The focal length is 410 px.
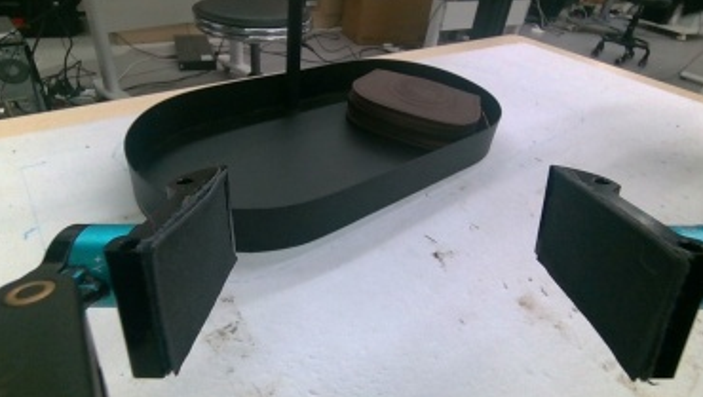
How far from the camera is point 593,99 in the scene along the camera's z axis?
0.482 metres

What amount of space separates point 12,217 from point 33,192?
0.074 ft

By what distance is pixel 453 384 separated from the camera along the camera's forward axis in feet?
0.576

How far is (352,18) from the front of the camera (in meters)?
2.589

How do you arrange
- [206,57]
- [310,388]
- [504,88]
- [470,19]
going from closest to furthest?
[310,388] < [504,88] < [206,57] < [470,19]

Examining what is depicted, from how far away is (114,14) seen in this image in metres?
1.456

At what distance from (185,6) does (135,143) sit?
1.619 meters

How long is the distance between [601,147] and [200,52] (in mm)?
2062

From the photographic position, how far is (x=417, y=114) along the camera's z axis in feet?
1.059

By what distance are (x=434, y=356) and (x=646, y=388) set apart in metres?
0.095

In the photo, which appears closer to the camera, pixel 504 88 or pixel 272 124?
pixel 272 124

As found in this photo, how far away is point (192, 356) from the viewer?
17.2 cm

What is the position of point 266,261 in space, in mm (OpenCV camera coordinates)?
(-45, 33, 219)

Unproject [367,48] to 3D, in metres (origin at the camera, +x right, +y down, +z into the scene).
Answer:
(0.100, -0.937, 2.544)

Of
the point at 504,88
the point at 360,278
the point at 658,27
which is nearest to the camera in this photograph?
the point at 360,278

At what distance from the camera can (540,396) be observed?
0.176 meters

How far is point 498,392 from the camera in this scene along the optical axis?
6.89 inches

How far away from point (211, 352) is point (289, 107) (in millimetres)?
229

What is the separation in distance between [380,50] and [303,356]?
256.5 centimetres

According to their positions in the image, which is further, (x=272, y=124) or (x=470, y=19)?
(x=470, y=19)

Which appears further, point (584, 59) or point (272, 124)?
point (584, 59)

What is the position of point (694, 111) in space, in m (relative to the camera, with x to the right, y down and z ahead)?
(0.411, -0.105, 0.489)

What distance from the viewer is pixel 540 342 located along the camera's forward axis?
0.198 m
